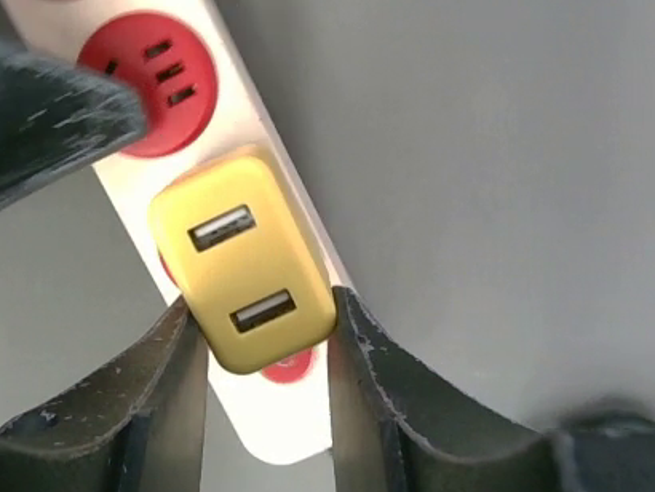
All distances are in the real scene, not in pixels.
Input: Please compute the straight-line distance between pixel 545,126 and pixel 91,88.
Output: roughly 0.133 meters
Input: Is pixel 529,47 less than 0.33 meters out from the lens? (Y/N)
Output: Y
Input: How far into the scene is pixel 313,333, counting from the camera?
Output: roughly 0.131 meters
